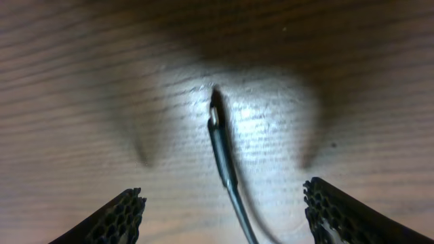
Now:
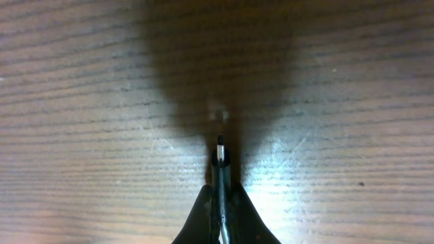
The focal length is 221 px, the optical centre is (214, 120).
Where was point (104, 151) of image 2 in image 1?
[86, 133]
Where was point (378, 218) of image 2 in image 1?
[356, 180]
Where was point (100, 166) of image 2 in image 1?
[85, 149]
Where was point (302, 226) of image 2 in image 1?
[285, 196]
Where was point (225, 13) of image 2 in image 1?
out of view
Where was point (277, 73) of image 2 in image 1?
[232, 37]
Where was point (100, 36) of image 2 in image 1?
[65, 15]
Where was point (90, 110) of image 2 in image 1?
[67, 91]
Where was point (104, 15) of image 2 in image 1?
out of view
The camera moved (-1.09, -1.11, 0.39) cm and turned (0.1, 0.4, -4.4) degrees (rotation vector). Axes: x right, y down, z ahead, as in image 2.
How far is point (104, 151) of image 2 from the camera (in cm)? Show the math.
Same point in image 1: (86, 133)
Lens distortion: small
Corrected for the turn = (86, 133) rotated by (-0.1, -0.4, 4.4) degrees = (83, 123)
Shift in y = 123 - 151 = -28 px
Pixels from centre = 123 - 120 = 3 px
Depth = (focal length * move down - pixels from centre * move ahead) / shift = (221 * (-1.11) - 3 * 0.39) / (-28) = (-245.31 - 1.17) / (-28) = -246.48 / (-28) = 8.8 cm
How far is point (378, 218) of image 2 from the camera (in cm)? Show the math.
Same point in image 1: (356, 180)
Lens distortion: small
Corrected for the turn = (356, 180) rotated by (-0.1, -0.4, 4.4) degrees = (349, 191)
Shift in x = 349 - 378 = -29 px
Pixels from centre = 349 - 214 = 135 px
Depth = (focal length * move right - pixels from centre * move ahead) / shift = (221 * (-1.09) - 135 * 0.39) / (-29) = (-240.89 - 52.65) / (-29) = -293.54 / (-29) = 10.1 cm
